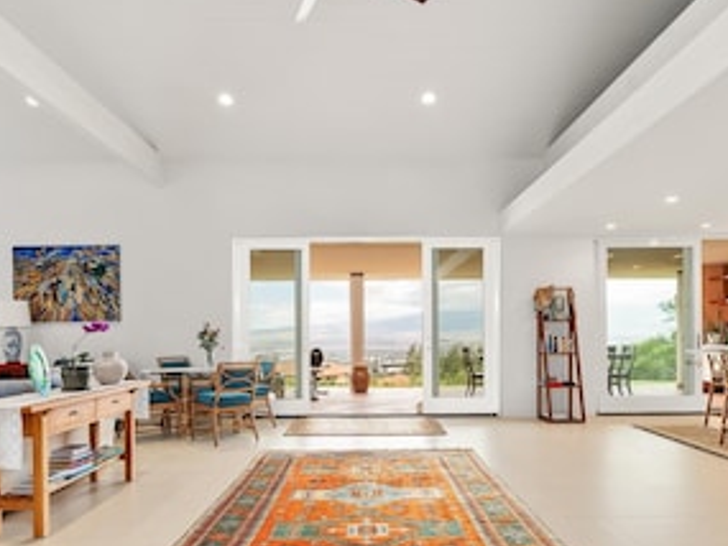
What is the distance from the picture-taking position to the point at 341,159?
8.72 m

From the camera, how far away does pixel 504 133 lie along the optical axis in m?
8.13

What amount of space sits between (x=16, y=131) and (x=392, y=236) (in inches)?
177

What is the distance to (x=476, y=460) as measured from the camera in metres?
5.45

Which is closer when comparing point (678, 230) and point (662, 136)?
point (662, 136)

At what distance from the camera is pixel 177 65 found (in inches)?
268

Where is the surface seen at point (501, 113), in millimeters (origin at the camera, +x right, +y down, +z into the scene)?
(1512, -1695, 7711)

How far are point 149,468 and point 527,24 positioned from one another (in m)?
5.00

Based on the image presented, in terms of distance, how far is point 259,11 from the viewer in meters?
6.14

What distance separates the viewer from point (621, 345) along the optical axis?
8.81 metres

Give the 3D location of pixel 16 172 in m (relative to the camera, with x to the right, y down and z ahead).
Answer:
(-4.30, -1.20, 8.74)

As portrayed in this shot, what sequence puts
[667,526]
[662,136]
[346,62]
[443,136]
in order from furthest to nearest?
[443,136] → [346,62] → [662,136] → [667,526]

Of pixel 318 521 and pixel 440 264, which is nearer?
pixel 318 521

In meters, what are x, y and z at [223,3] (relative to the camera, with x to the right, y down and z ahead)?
(-1.17, -2.21, 6.03)

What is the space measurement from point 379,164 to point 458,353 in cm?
261

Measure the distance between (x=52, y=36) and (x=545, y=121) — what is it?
502 cm

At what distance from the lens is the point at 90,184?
8.71 m

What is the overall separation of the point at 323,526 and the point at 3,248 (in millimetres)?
6810

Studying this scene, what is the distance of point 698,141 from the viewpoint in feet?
15.7

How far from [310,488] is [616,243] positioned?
5.91 metres

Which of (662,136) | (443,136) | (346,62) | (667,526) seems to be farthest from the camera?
(443,136)

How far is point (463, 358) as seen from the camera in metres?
8.90
